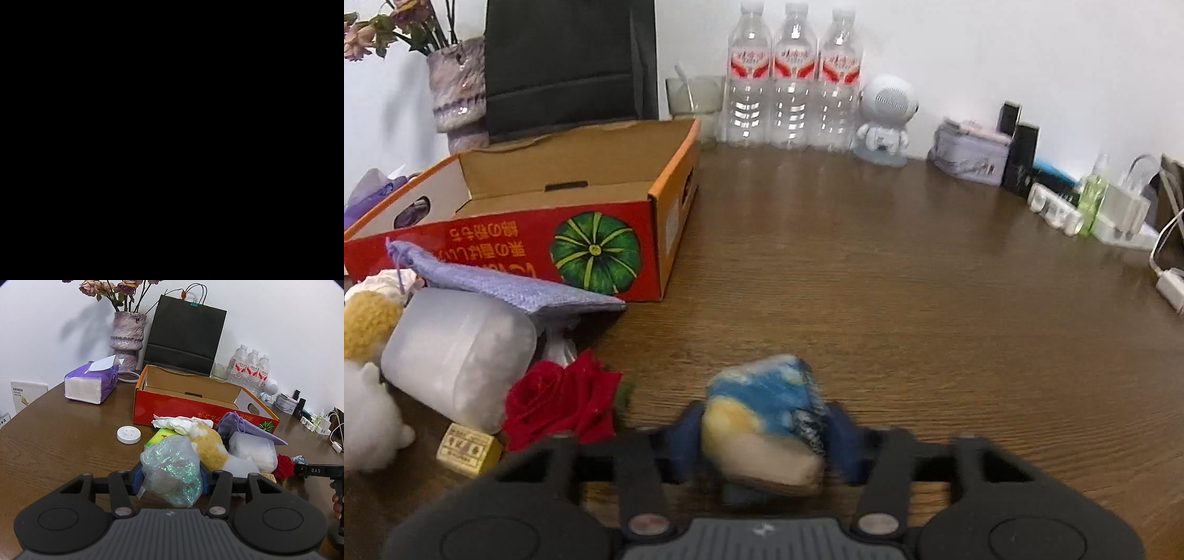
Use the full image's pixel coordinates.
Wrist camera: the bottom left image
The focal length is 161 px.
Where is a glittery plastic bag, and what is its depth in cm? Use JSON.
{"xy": [172, 469], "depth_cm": 11.7}
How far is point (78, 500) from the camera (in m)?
0.059
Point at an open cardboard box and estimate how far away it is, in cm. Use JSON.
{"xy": [193, 407], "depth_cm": 28.2}
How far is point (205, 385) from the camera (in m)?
0.493
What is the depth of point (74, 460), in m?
0.194
